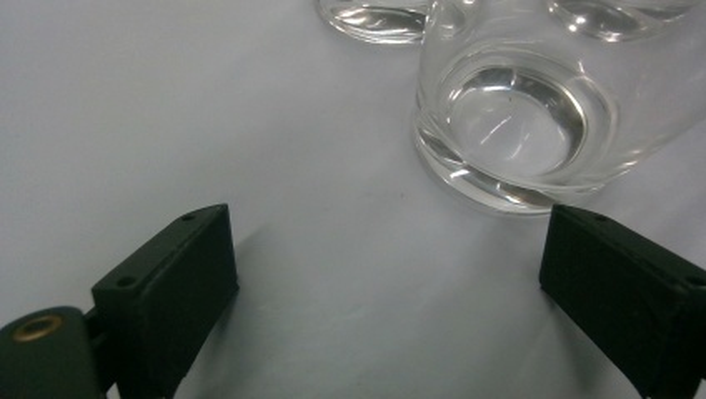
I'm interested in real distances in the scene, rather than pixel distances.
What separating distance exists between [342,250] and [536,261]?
56mm

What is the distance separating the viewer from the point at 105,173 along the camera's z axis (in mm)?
116

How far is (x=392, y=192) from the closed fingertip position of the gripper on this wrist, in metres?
0.009

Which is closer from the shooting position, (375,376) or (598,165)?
(375,376)

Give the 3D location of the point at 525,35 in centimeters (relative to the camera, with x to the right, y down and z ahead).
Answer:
(7.0, -6.6, 14.4)

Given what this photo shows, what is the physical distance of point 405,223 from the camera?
0.355 ft

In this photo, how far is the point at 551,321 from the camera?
3.76 inches

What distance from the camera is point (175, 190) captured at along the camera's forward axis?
4.45 inches

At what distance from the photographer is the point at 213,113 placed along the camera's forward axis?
127mm

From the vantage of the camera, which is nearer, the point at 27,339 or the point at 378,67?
the point at 27,339

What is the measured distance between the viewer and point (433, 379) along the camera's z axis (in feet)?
0.293

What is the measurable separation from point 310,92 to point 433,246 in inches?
2.79

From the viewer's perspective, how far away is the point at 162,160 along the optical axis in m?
0.118

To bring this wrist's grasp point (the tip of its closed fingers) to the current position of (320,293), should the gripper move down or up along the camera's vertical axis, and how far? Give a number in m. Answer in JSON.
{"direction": "down", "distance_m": 0.019}

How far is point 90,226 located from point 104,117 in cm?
4.3

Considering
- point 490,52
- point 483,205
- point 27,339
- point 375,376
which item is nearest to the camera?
point 27,339

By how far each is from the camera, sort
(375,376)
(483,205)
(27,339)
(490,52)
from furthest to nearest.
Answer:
(490,52) → (483,205) → (375,376) → (27,339)

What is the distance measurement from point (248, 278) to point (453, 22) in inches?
4.89

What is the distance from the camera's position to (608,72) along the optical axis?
0.134 meters

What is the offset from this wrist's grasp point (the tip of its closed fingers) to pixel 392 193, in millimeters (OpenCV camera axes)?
(2, -8, 0)

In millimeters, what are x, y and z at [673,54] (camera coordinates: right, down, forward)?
(124, -56, 138)

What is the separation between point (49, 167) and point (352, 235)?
0.334 feet

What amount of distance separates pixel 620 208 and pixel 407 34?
97 mm

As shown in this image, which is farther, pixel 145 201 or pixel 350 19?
pixel 350 19

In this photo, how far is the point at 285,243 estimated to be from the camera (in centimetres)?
10.5

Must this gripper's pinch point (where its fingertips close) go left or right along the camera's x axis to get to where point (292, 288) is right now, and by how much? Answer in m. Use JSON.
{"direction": "left", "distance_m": 0.027}

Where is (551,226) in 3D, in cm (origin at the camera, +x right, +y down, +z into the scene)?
(4.6, 0.6, 8.3)
